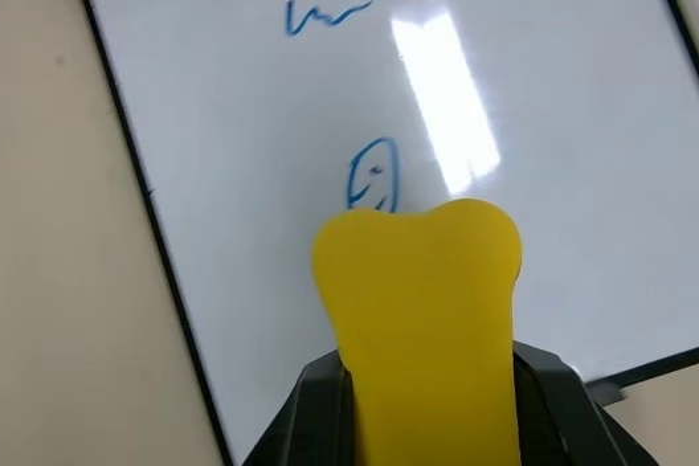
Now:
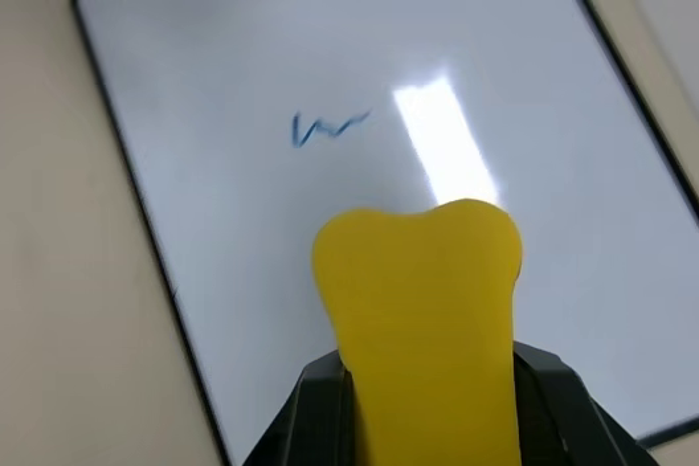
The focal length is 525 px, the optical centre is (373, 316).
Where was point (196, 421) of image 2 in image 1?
[172, 332]
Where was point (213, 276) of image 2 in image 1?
[194, 176]
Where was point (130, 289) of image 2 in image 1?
[103, 186]
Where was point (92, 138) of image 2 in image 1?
[60, 14]
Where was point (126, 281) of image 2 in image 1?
[98, 178]
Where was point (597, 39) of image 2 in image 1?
out of view
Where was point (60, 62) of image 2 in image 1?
out of view
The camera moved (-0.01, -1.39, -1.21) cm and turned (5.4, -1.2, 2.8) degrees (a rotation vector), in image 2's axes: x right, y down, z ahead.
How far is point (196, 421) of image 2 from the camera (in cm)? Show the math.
Match in image 1: (172, 332)
Lens distortion: small
Without the rotation = (172, 332) rotated by (-5.4, 1.2, -2.8) degrees = (185, 391)
Parallax in y = 391 - 421 = -30 px
Pixels from centre = 391 - 316 = 75 px
Depth = (focal length * move down - pixels from centre * move ahead) / parallax = (525 * (-1.39) - 75 * (-1.21)) / (-30) = (-729.75 - (-90.75)) / (-30) = -639 / (-30) = 21.3 cm
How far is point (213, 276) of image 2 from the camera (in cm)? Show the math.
Match in image 1: (194, 176)
Lens distortion: small
Without the rotation = (194, 176) rotated by (-5.4, 1.2, -2.8) degrees = (204, 237)
Parallax in y = 237 - 276 = -39 px
Pixels from centre = 237 - 316 = -79 px
Depth = (focal length * move down - pixels from centre * move ahead) / parallax = (525 * (-1.39) - (-79) * (-1.21)) / (-39) = (-729.75 - 95.59) / (-39) = -825.34 / (-39) = 21.2 cm
